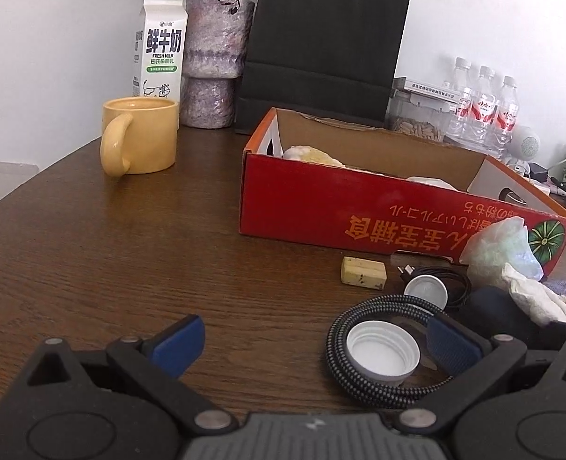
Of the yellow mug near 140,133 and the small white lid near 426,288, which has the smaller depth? The small white lid.
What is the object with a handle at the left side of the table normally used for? It is normally used for drinking beverages such as coffee or tea.
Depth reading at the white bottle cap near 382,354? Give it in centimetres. 17.1 cm.
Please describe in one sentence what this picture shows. A gripper with blue pads reaches over a dark wooden table that holds a mug, a milk carton, an open red cardboard box, a small yellowish block, white caps and a coiled dark cord, with plastic bottles in the background.
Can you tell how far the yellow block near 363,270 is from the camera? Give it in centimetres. 24.3 cm.
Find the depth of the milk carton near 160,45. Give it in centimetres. 47.2 cm.
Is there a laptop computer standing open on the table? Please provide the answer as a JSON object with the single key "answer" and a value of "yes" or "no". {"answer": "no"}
